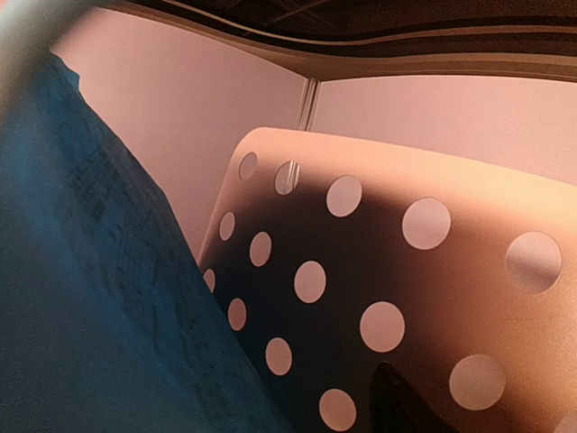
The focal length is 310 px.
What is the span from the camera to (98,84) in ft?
1.573

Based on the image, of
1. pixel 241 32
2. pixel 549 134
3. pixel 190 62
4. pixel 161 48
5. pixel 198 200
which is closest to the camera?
pixel 549 134

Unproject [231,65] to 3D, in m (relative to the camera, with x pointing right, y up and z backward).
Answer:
(-0.142, 0.343, -0.640)

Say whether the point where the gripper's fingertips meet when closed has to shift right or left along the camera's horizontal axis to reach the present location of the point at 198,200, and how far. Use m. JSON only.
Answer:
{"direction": "left", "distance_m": 0.219}

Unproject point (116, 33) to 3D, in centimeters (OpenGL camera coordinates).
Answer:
(-35.3, 36.1, -46.8)

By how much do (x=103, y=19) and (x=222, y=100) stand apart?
0.329 metres

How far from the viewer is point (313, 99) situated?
807 millimetres

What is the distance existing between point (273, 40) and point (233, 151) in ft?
9.174

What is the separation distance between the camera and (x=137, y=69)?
51.8cm

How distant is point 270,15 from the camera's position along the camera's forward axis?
109.85 inches

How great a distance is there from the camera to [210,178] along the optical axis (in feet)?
2.256

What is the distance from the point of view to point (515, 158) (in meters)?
0.402

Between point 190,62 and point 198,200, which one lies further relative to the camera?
point 198,200

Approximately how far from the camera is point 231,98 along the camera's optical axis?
0.664 meters

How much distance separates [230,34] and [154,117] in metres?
2.803

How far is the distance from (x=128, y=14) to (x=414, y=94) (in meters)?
0.615

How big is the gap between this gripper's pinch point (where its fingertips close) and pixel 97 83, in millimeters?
626

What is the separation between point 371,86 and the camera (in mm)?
658

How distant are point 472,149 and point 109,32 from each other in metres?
0.723

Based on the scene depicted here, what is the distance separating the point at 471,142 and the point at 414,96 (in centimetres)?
16.7

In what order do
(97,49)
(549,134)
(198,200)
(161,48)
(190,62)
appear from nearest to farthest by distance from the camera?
1. (549,134)
2. (97,49)
3. (161,48)
4. (190,62)
5. (198,200)

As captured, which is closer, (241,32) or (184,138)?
(184,138)

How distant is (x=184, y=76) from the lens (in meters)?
0.583

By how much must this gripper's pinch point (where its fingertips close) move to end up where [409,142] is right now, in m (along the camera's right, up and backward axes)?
(0.229, 0.198, -0.473)

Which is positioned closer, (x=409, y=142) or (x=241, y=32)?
(x=409, y=142)

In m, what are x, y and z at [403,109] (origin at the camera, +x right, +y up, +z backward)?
(0.229, 0.218, -0.583)
